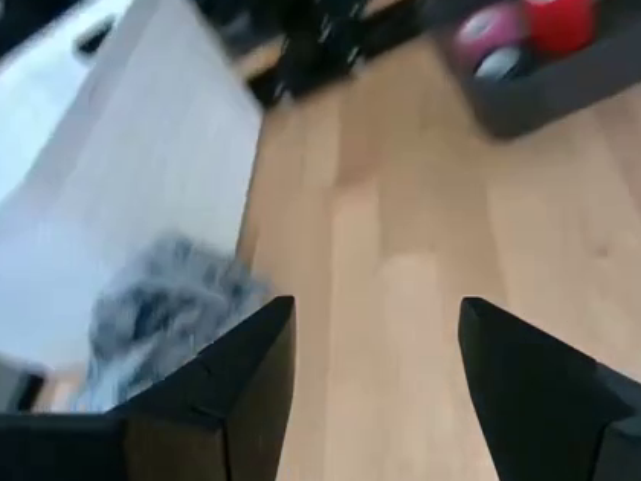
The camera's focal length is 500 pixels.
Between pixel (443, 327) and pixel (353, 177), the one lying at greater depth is pixel (353, 177).
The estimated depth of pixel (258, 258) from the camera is 510 mm.
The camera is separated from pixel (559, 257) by 345 mm.
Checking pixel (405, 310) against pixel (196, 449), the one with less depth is pixel (196, 449).
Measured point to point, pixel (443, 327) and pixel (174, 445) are 333 mm apart.
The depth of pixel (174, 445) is 45 mm.
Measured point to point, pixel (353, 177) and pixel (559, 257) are 230 mm apart.
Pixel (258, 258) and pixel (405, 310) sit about 184 mm from each other.
